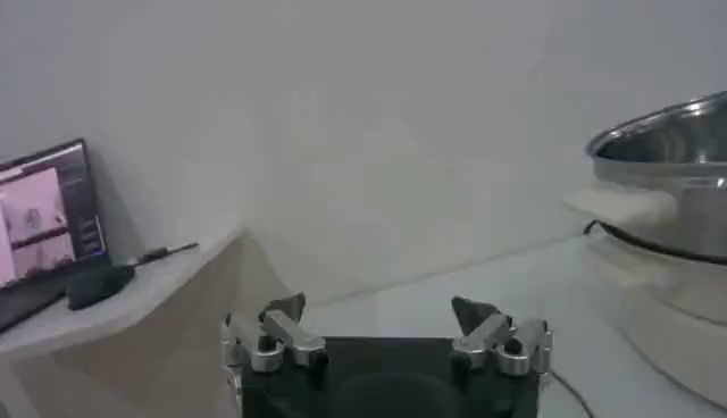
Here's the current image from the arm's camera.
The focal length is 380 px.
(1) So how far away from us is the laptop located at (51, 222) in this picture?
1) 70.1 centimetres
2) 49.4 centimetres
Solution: 1)
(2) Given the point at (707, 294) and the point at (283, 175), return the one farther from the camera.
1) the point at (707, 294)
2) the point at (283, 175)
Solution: 2)
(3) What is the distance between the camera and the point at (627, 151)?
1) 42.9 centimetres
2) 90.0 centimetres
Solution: 1)
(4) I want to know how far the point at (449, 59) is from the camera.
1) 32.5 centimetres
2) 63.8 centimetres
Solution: 2)
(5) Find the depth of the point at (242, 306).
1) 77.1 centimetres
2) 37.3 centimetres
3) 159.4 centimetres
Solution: 1)
